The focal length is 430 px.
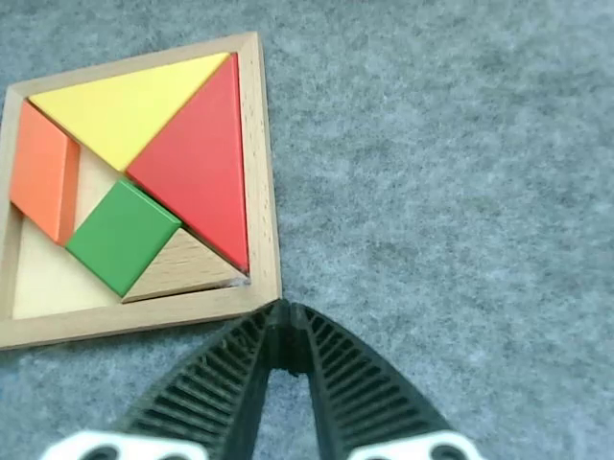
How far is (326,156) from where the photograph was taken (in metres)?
0.17

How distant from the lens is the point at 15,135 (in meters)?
0.18

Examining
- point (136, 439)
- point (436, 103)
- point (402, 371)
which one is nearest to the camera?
point (136, 439)

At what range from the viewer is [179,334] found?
15.3 centimetres

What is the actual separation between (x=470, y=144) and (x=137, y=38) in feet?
0.52

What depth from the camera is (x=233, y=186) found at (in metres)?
0.16

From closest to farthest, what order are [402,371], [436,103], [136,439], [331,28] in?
[136,439]
[402,371]
[436,103]
[331,28]

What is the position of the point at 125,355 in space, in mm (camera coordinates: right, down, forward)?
(-69, 44, 155)

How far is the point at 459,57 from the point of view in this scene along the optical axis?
0.550ft

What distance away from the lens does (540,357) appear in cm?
13.2

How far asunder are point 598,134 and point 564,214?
32 mm

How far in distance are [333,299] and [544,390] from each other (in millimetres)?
69

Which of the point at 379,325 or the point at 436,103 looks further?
the point at 436,103

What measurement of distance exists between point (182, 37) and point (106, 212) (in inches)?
3.50

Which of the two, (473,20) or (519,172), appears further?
(473,20)

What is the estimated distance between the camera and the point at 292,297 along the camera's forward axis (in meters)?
0.15

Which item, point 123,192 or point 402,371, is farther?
point 123,192

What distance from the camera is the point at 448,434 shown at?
0.260 feet

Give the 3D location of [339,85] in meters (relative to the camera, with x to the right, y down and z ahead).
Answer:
(0.008, -0.058, 0.174)

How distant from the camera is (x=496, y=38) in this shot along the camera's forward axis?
0.17 meters

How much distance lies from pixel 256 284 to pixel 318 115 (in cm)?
7.2

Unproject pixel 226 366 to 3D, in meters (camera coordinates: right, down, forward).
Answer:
(-0.021, 0.031, 0.098)

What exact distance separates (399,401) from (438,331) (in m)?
0.05
